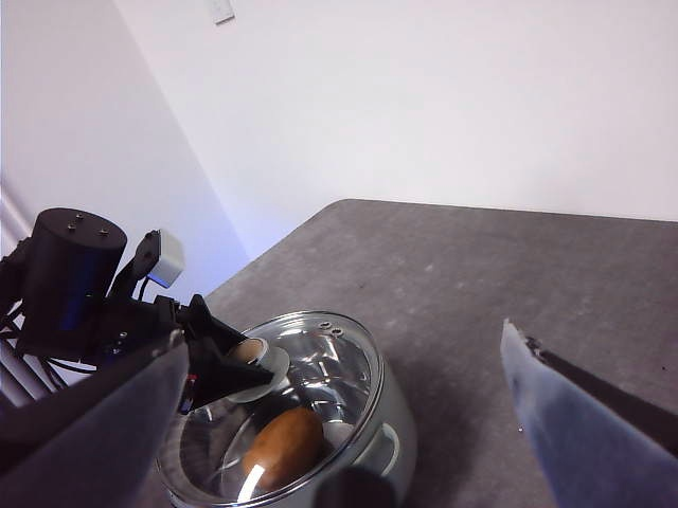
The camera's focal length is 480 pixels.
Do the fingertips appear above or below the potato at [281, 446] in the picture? Above.
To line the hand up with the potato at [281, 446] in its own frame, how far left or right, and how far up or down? Left 6.4 cm; down 27.1 cm.
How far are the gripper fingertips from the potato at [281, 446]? 37.4 cm.
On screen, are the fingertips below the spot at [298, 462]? No.
